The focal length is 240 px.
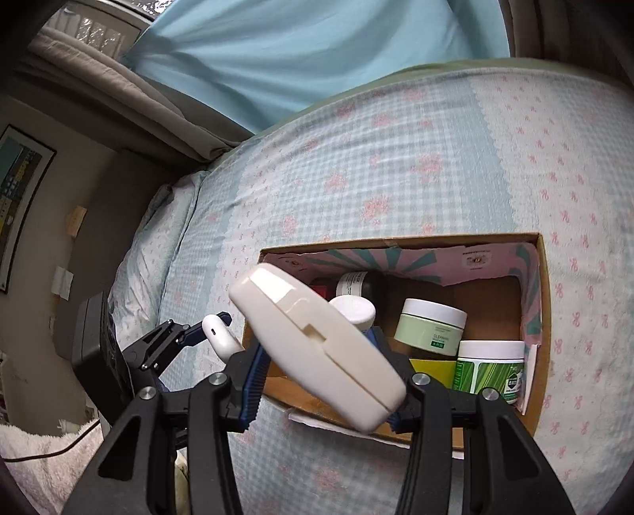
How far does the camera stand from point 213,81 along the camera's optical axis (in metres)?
0.69

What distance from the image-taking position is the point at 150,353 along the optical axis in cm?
19.7

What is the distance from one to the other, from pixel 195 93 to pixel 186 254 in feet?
2.37

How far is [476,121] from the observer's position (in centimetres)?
27.4

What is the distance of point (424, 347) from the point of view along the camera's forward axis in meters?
0.19

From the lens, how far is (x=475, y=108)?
278 millimetres

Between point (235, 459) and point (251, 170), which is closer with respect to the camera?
point (235, 459)

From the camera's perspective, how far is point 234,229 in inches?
22.71

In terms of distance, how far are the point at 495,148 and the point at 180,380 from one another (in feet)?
2.74

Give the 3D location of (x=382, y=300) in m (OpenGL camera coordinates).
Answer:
(0.078, -0.035, -0.283)

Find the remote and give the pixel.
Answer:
[312, 349]

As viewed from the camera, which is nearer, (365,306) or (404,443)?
(404,443)

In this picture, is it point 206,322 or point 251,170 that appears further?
point 251,170

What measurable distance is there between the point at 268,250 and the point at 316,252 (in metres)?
0.07

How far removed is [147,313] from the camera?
0.67 m

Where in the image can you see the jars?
(431, 324)

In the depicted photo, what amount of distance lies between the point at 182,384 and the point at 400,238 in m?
0.63

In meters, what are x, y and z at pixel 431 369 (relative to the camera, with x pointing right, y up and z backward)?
(0.094, -0.081, -0.173)

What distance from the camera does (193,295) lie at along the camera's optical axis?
0.61 meters
